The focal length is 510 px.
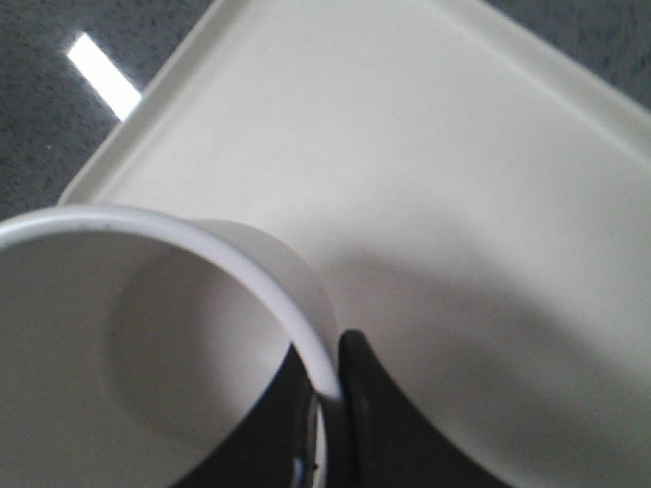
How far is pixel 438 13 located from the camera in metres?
0.222

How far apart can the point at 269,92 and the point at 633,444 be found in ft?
0.676

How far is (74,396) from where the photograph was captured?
15.0 cm

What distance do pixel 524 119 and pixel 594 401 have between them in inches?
4.20

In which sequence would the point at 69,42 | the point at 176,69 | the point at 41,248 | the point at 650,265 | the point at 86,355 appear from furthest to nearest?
the point at 69,42
the point at 176,69
the point at 650,265
the point at 86,355
the point at 41,248

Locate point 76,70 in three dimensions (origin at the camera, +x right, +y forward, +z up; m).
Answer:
(-0.147, 0.303, 0.102)

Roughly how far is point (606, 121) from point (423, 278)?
0.089 metres

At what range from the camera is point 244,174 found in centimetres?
24.8

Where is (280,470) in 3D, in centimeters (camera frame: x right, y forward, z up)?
(-0.6, 6.7, -2.9)

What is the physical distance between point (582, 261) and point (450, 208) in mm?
52

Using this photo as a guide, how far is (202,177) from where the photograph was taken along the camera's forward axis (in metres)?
0.257

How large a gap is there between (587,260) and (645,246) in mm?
19

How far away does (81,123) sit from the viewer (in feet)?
0.966

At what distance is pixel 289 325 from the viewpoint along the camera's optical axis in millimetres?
90

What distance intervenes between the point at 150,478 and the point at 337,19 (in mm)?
204

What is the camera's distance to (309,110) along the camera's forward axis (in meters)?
0.240

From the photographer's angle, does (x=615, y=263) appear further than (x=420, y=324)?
No

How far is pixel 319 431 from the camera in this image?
0.254 feet

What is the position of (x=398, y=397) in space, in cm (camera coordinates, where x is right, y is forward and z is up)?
(1.2, 8.7, -2.6)

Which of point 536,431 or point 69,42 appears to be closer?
point 536,431

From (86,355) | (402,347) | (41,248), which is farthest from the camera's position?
(402,347)

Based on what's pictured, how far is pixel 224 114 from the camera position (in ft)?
0.847

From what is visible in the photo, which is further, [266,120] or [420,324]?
[266,120]
